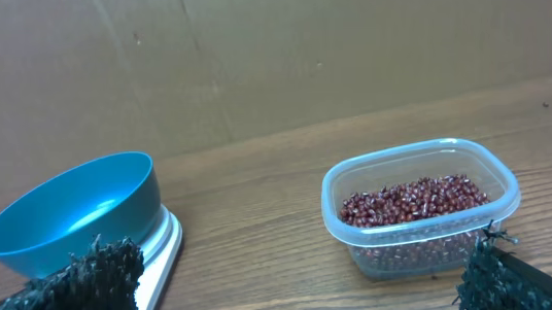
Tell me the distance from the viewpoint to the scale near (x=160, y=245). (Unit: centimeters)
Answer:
It's about 36.3 cm away.
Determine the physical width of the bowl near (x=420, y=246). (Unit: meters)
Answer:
Looks like 0.150 m.
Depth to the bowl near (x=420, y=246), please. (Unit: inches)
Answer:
Maybe 10.3 in.
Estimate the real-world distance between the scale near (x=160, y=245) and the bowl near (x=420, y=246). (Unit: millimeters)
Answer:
Roughly 271 mm in a straight line.
